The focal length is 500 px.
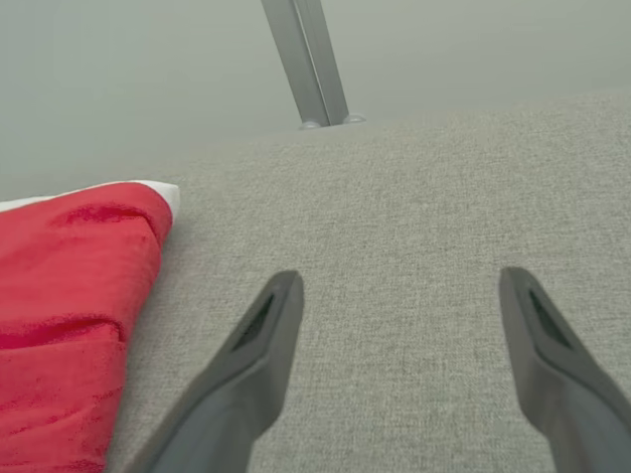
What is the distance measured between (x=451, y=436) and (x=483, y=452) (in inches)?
0.46

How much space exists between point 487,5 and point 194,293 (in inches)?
19.81

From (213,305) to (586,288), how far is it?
0.544ft

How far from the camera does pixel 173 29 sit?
687 millimetres

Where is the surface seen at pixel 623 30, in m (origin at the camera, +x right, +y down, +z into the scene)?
(0.359, -0.242, 0.540)

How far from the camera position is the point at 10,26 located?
74.2cm

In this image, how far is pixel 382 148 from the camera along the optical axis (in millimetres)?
332

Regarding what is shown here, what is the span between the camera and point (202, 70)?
2.351 feet

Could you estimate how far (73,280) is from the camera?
0.759 feet

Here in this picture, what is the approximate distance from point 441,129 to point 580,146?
96mm

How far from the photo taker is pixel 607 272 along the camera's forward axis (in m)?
0.190

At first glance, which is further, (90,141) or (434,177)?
(90,141)

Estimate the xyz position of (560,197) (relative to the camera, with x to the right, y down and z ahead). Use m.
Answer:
(0.121, -0.019, 0.233)

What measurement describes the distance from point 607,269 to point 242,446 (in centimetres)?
17.5

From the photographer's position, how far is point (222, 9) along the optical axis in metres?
0.652

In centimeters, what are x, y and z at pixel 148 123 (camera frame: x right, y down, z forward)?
(-24.9, -17.1, 79.4)

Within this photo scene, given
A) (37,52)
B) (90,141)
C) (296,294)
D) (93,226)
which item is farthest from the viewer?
(90,141)

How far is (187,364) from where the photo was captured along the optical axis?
219mm

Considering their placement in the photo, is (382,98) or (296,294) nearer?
(296,294)

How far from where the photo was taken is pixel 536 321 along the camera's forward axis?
8.6cm

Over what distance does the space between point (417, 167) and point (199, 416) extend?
0.801 ft

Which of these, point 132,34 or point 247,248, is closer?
point 247,248

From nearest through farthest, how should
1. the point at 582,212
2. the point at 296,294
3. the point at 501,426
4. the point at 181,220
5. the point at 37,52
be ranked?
1. the point at 296,294
2. the point at 501,426
3. the point at 582,212
4. the point at 181,220
5. the point at 37,52
